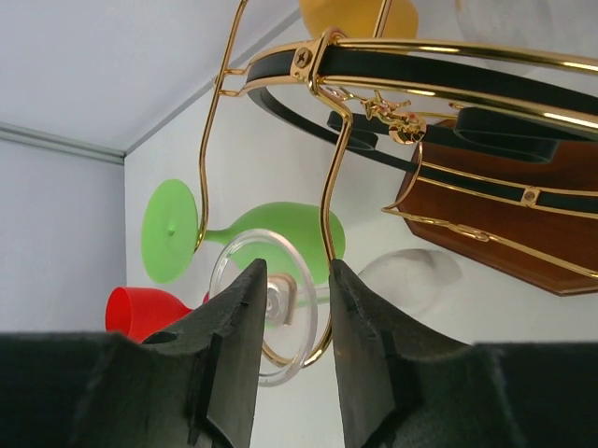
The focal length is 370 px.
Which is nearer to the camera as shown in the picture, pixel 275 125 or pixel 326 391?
pixel 326 391

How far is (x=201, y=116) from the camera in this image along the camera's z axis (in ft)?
2.358

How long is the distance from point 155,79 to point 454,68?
71.5 cm

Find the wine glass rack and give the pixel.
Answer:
[495, 228]

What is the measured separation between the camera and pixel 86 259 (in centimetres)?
85.7

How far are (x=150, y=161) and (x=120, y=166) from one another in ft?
0.653

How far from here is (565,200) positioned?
0.284 metres

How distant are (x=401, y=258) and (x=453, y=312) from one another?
0.081 m

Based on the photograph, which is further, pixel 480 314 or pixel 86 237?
pixel 86 237

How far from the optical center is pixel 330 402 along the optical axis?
462 millimetres

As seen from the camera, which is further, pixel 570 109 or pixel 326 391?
pixel 326 391

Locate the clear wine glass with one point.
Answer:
(411,271)

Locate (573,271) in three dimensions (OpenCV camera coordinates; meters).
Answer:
(0.230, 0.040, 0.306)

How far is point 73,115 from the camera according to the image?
2.550ft

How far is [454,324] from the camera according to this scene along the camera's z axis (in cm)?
37.6

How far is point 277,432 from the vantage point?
0.515 m

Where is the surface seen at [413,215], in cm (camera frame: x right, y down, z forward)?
(12.3, -1.0, 40.2)

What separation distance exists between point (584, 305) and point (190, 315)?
1.152 feet

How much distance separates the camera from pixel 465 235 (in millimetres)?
366
